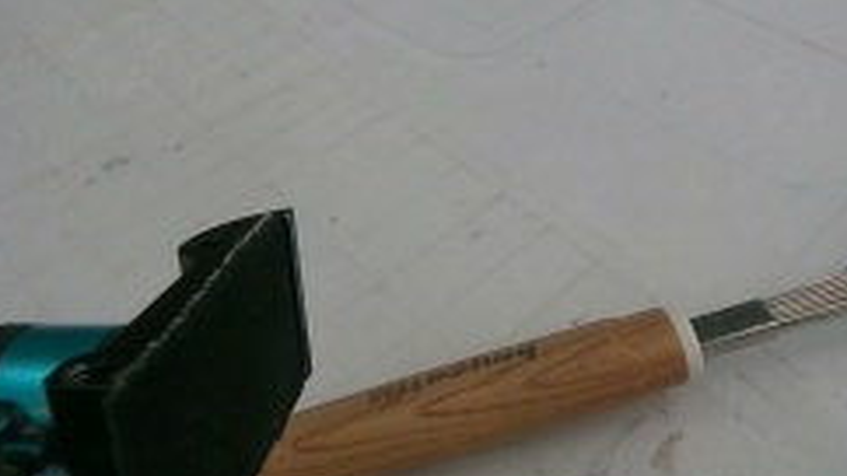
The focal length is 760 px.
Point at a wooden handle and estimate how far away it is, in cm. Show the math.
Location: (512, 390)
Edge pixels: (456, 365), (481, 445)
Apparent span = sqrt((481 - 456)**2 + (445 - 365)**2) = 84 px
True span ~ 1.8 cm
Distance from the camera = focal length * true span / apparent span = 760 * 1.8 / 84 = 16.3 cm
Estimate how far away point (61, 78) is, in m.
0.284
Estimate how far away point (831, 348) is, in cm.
19.0
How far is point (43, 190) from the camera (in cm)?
24.1
